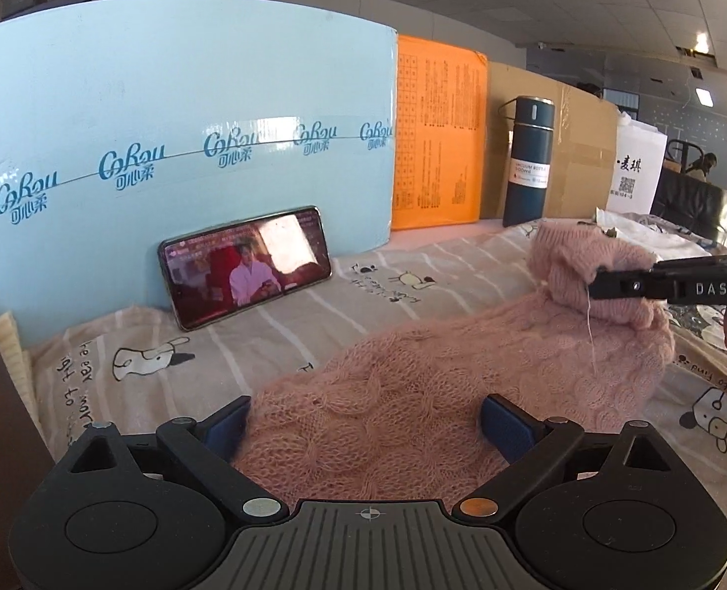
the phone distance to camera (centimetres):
30.6
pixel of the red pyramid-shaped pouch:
Not in this picture.
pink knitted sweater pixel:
420,390
